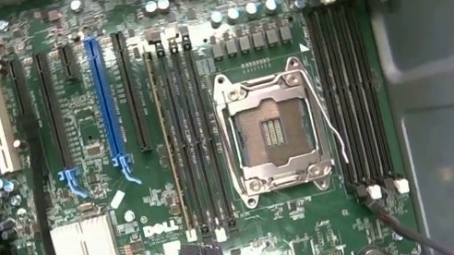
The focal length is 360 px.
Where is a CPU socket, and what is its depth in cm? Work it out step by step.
Pixel: (268, 115)
Edge pixels: (261, 77), (286, 186)
Apparent size = √((286 - 261)² + (186 - 77)²) = 112 px
Actual size ≈ 8.4 cm
Depth = focal length · actual size / apparent size = 360 · 8.4 / 112 = 27.0 cm
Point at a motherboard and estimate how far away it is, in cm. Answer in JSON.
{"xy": [193, 100], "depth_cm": 27.6}
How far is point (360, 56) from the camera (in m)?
0.271
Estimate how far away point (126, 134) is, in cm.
27.8
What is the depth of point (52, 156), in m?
0.280
